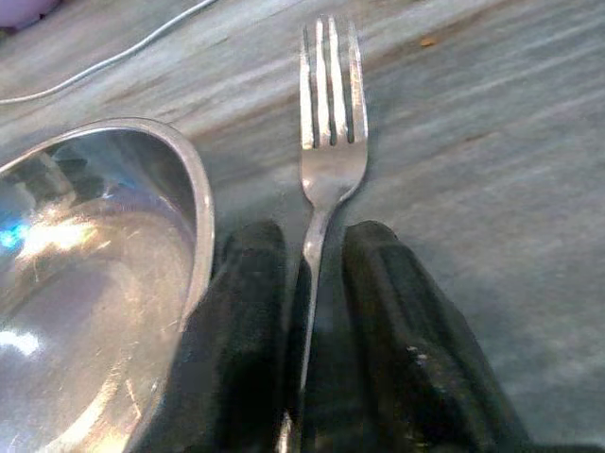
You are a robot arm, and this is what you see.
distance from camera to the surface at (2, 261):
15.8 centimeters
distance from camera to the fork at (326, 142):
13.2 centimeters
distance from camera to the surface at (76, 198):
16.1 centimeters
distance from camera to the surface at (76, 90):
26.4 centimeters
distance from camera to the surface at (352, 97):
13.4 centimeters
